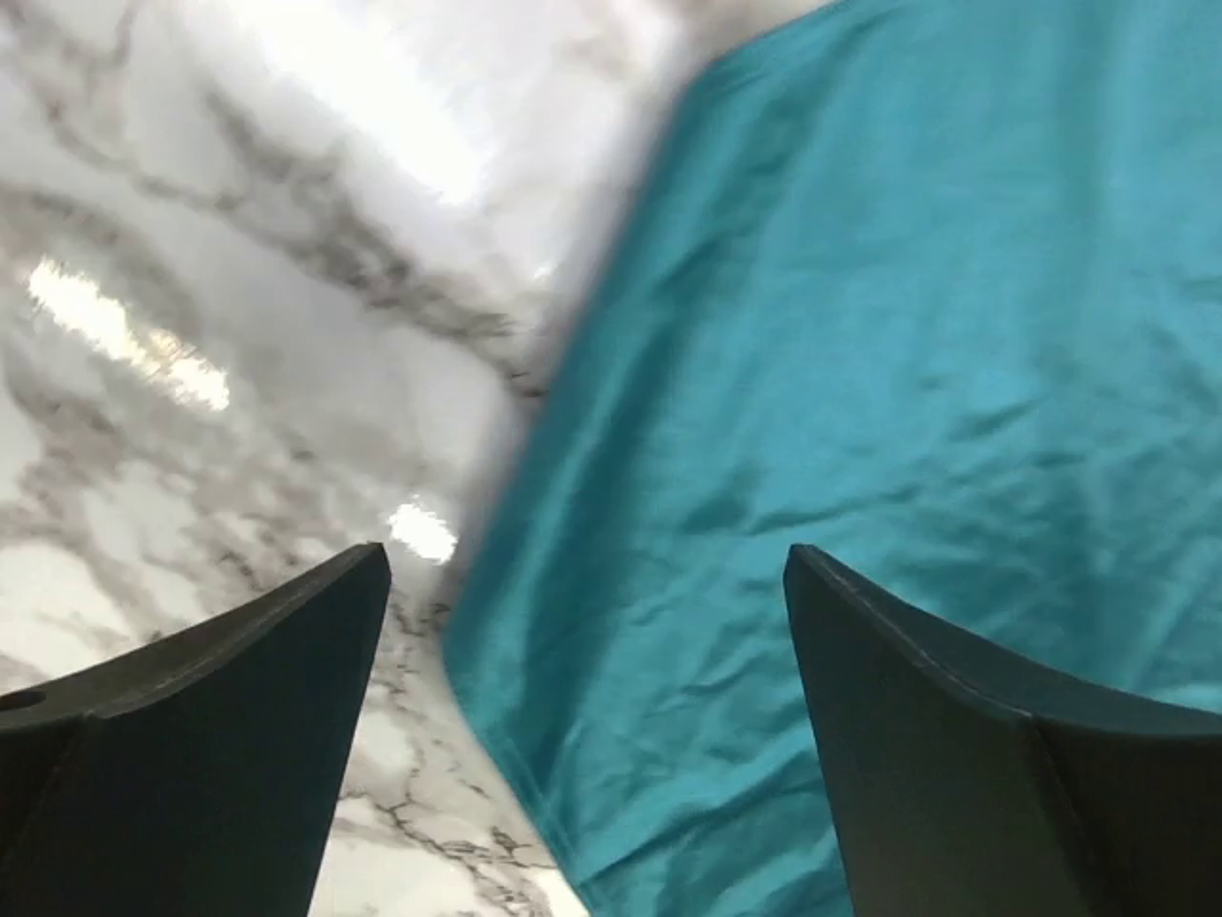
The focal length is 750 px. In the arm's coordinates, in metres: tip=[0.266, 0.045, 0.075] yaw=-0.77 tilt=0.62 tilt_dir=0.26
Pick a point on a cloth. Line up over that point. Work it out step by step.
Cloth: pixel (902, 333)
Where the gripper would land: (510, 457)
Error right in the image ~ 0.128 m
Error up in the image ~ 0.026 m
Image right, in the arm's axes = (cos(yaw), sin(yaw)) = (cos(-0.77), sin(-0.77)) = (0.718, -0.696)
Image up, in the arm's axes = (-sin(yaw), cos(yaw)) = (0.696, 0.718)
Move = error right * image right + error up * image up = 0.128 * (0.718, -0.696) + 0.026 * (0.696, 0.718) = (0.110, -0.070) m
Target = tip + move = (0.266, 0.045) + (0.110, -0.070) = (0.376, -0.025) m
Distance to move = sqrt(0.110**2 + (-0.070)**2) = 0.130 m
Already lined up (within 0.02 m)? 0.130 >= 0.02, so no
